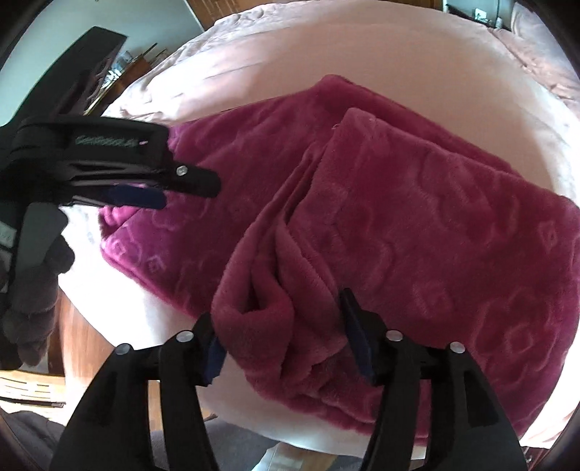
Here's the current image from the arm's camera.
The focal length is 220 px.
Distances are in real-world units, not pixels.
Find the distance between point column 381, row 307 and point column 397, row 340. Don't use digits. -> Six centimetres
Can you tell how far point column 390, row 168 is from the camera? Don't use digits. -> Fourteen centimetres
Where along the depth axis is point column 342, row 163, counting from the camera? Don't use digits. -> Fourteen centimetres
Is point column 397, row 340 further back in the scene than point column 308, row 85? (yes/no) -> No
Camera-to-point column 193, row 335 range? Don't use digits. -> Eight centimetres
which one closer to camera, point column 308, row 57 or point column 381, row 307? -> Point column 381, row 307
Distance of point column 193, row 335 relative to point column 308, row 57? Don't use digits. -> Forty-one centimetres
